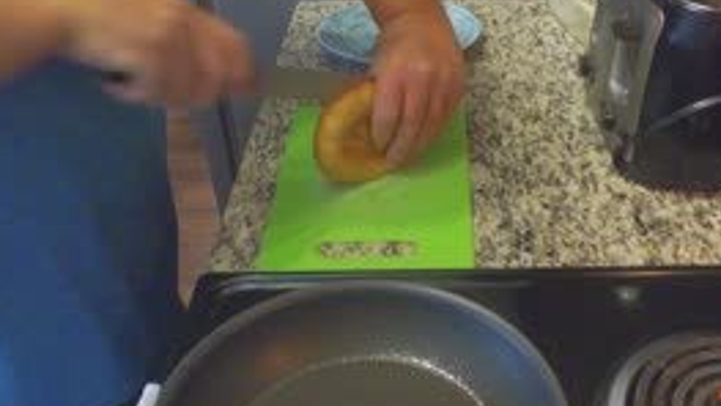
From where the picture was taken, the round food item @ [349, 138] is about 34.4 in away.
